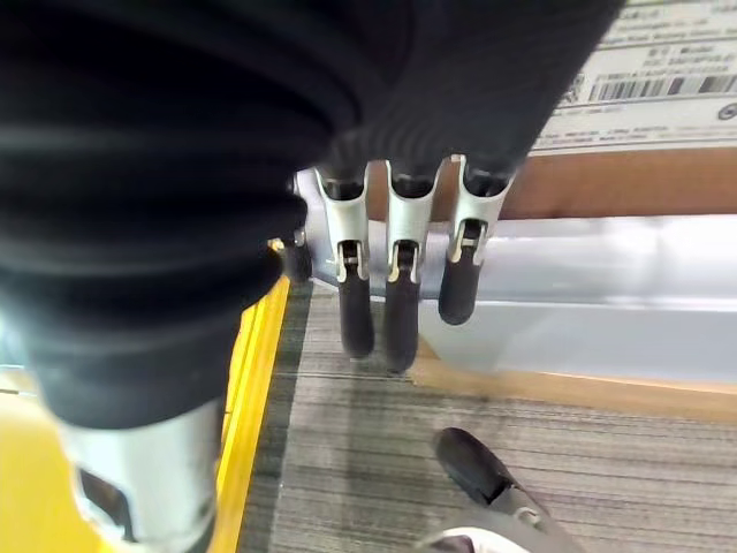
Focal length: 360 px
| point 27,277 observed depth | 0.084 metres. |
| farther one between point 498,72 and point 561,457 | Point 561,457. |
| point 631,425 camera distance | 0.552 metres. |
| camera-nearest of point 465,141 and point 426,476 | Point 465,141. |
